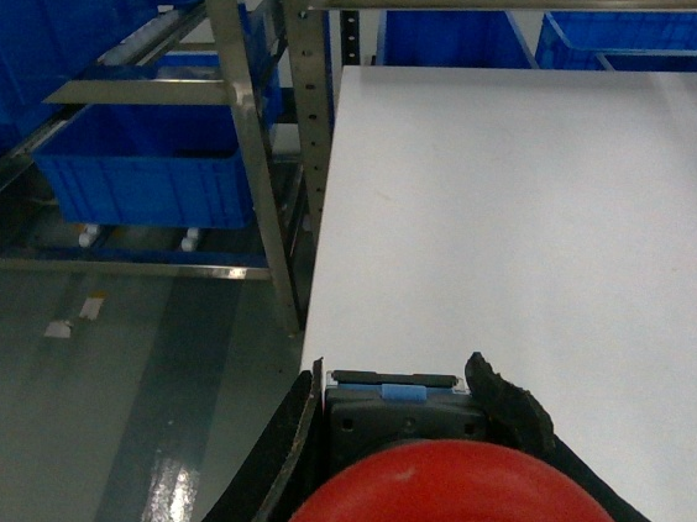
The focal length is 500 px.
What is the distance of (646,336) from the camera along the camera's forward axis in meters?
0.352

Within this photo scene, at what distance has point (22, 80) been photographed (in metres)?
0.584

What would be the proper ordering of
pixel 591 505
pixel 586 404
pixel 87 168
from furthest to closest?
pixel 87 168 → pixel 586 404 → pixel 591 505

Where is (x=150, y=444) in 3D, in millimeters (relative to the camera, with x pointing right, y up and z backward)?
(-434, -405, -1074)

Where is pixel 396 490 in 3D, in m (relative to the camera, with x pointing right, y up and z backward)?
(0.006, -0.029, -0.062)

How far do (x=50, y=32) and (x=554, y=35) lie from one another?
1.183 m

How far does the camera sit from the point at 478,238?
41.3cm

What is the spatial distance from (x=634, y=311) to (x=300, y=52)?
532 millimetres

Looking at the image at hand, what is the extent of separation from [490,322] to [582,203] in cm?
15.8

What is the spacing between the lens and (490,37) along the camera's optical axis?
148.4 centimetres

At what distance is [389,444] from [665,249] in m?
0.407

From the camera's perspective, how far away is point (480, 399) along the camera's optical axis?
0.260 ft

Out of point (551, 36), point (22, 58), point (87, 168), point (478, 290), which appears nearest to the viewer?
point (478, 290)

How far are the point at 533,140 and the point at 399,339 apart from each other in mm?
265

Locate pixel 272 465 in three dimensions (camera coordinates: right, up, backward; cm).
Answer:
(-1.1, -2.9, -6.9)

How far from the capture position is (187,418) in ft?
3.644

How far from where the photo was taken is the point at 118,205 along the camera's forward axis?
3.572ft

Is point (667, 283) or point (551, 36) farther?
point (551, 36)

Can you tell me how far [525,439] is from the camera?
0.070 meters

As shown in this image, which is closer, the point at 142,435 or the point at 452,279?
the point at 452,279

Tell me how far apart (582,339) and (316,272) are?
0.202 meters

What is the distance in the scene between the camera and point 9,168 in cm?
140.8

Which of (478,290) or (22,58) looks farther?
(22,58)
